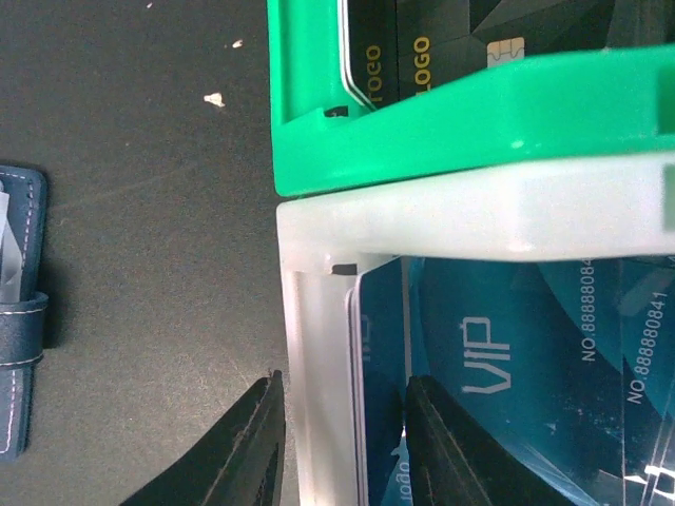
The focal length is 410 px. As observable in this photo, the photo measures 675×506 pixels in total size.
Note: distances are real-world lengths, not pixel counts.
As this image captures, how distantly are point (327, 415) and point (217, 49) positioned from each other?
11.0 cm

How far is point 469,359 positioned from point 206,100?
4.25 inches

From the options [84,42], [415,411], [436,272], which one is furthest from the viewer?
[84,42]

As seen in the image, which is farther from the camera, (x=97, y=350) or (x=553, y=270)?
(x=97, y=350)

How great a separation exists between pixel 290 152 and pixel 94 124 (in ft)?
0.283

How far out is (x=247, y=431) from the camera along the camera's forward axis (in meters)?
0.066

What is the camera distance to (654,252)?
0.041 metres

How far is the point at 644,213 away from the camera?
0.133 ft

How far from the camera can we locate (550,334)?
0.323 feet

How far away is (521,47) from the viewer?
98 millimetres

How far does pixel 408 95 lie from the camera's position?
0.109 metres

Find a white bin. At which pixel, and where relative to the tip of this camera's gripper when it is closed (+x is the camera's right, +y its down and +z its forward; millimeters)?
(316,348), offset (-6, -14, -9)

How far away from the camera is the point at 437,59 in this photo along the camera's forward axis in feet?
0.346

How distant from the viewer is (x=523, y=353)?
0.333 ft

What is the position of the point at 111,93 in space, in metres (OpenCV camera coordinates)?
(-0.071, -0.052, 0.131)

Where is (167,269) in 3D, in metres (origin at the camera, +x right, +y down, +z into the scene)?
(-0.054, 0.005, 0.133)

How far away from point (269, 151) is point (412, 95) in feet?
0.148

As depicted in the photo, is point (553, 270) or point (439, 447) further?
point (553, 270)
